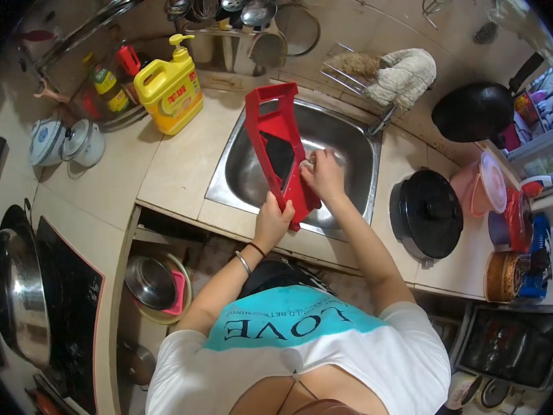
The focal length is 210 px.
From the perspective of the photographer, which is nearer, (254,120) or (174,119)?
(254,120)

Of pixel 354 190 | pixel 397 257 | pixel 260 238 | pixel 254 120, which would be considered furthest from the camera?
pixel 354 190

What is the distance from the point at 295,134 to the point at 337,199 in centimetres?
17.1

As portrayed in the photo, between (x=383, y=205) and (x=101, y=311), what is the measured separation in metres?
0.844

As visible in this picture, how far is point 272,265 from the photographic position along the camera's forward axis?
40.7 centimetres

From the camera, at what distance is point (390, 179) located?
0.540 m

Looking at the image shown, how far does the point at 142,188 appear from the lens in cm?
47.4

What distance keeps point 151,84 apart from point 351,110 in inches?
21.40

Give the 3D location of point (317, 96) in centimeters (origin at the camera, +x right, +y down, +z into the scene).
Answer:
(12.1, -33.2, 56.4)

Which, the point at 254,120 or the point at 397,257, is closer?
the point at 254,120

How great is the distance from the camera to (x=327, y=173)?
1.373ft

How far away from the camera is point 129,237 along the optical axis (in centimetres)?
46.8

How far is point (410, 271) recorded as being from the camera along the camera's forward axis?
48.9 centimetres

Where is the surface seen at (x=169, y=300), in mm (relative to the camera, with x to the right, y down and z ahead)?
(-558, 475, 917)

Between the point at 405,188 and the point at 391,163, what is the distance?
0.101 meters

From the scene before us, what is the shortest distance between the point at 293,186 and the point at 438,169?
520 millimetres

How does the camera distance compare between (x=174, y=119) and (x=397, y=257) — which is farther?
(x=397, y=257)

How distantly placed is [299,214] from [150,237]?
1.716 feet

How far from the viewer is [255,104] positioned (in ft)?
1.094

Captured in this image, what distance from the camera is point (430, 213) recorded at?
0.466m

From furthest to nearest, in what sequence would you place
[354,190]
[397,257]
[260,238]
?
[354,190] > [397,257] > [260,238]

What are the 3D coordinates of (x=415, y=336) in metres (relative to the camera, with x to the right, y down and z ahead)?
(0.177, 0.163, 0.188)

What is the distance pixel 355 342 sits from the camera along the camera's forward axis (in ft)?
0.662
